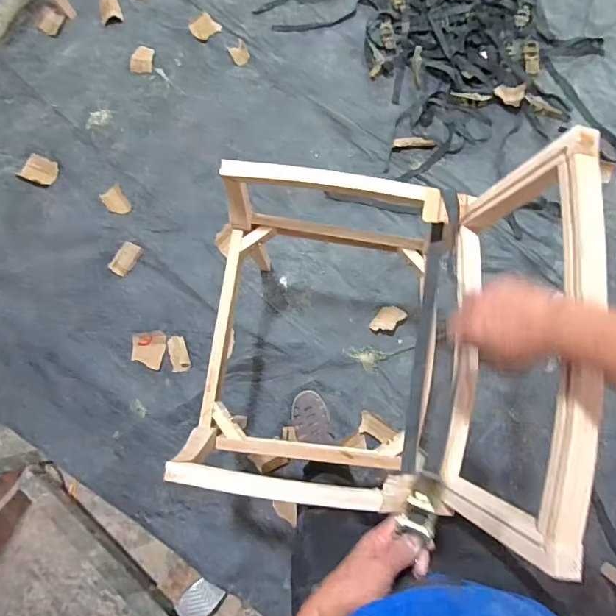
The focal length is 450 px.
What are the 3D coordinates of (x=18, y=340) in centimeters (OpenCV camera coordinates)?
(-92.5, 10.3, 145.6)

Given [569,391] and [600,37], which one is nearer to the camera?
[569,391]

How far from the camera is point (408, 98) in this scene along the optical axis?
147.0cm

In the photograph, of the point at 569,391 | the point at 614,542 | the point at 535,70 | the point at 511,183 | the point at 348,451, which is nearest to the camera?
the point at 569,391

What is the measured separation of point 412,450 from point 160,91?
56.61 inches

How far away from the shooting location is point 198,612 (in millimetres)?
1186

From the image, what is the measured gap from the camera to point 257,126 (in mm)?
1496

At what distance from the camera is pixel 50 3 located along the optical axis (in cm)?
158.1

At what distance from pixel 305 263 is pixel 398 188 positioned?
1.989 ft

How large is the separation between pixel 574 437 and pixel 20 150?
5.849 ft

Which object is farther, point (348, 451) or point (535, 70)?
point (535, 70)

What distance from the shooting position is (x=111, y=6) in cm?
157.7

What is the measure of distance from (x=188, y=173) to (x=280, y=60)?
1.627 feet

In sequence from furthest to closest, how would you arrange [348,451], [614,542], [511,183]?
[614,542] → [348,451] → [511,183]

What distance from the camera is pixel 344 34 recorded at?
1.517 meters

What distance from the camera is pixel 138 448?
4.392ft

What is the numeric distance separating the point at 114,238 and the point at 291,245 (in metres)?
0.577

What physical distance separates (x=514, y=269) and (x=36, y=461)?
150.1 cm

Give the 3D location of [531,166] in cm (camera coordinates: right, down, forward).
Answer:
(29.9, -18.9, 60.0)

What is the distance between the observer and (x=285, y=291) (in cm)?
140.4

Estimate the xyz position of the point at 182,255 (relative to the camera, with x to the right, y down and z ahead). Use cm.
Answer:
(-40.4, -17.1, 145.3)

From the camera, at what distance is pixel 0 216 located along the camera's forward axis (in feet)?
4.986

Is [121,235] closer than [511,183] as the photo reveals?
No
